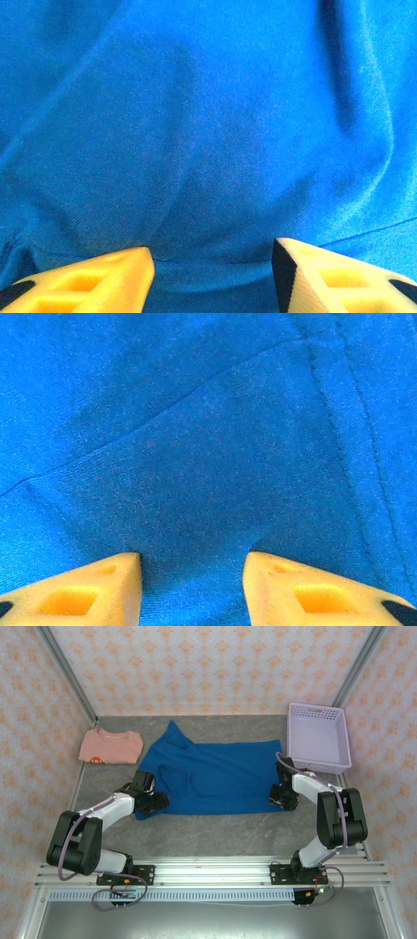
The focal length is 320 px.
What move in the plane perpendicular to the gripper's axis makes the tool tip face the stitched hem @ column 356, row 415 head-on in inches? Format: JSON Positive means right and down.

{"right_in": 1.5, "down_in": -1.8}

which direction should the robot hand go, and how much, to face the cloth @ column 176, row 399 straight on
(Unit: inches) Format: JSON Use signs: + is right and down.

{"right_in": -0.2, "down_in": -1.9}

How far away from the viewer does the cloth @ column 176, row 399 sit in inches? Format: JSON

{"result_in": 3.1}

